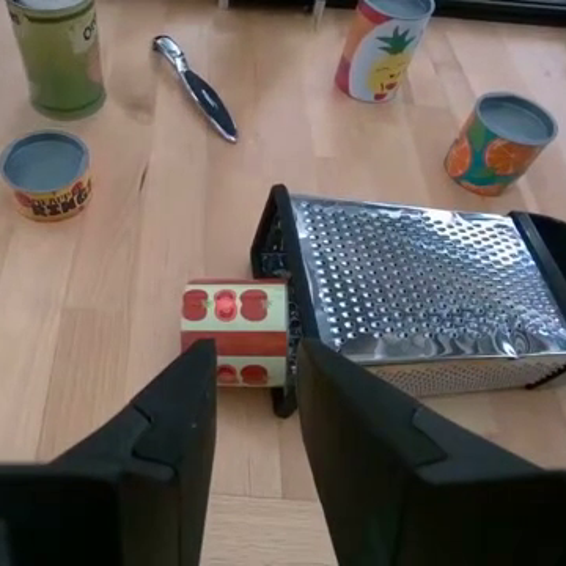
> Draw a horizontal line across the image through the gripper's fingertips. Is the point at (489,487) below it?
Yes
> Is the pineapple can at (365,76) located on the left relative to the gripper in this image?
No
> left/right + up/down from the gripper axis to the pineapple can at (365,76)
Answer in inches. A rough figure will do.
Right by 5 inches and up by 3 inches
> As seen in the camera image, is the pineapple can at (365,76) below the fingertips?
No
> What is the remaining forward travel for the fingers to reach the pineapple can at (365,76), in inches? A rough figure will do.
16 inches
